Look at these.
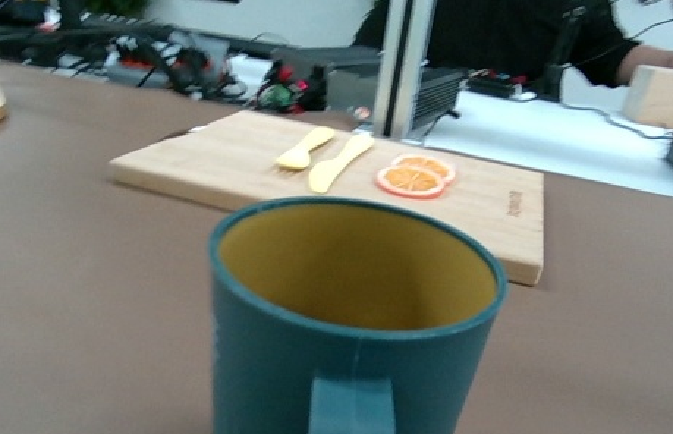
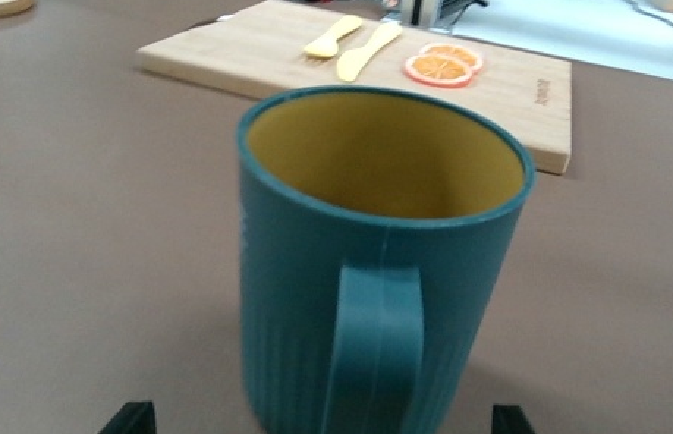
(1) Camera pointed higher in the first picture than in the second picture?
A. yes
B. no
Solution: A
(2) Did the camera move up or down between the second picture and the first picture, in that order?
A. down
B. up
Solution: B
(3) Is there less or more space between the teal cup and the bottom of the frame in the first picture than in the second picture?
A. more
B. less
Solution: B
